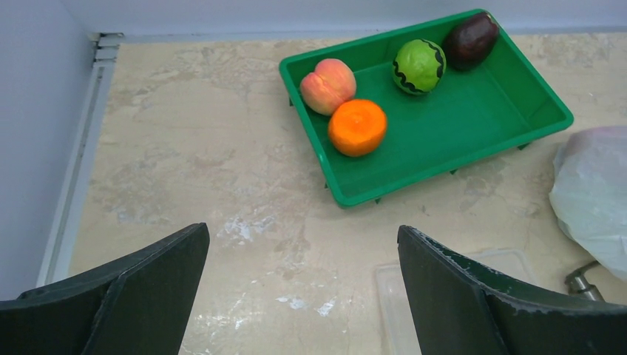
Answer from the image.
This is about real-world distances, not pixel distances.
Between pixel column 236, row 279 and pixel column 429, row 247, the distance is 341 mm.
The distance from the camera to pixel column 130, row 296 is 85 mm.
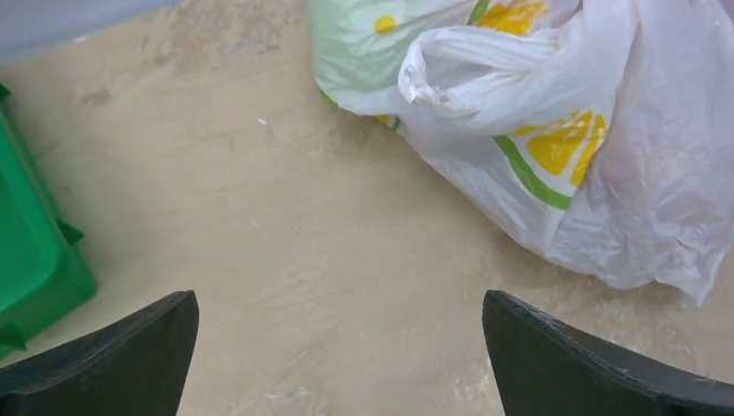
Between pixel column 28, row 273 and pixel column 410, row 366, the distance is 252 mm.
The distance from the camera to pixel column 39, row 7 is 393 mm.
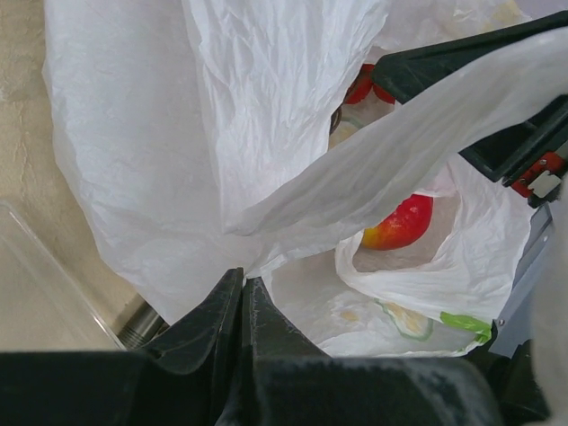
Between pixel column 59, row 80 and pixel column 340, row 43, the distance is 163 mm.
The distance from the camera to pixel column 449, row 48 is 169 mm.
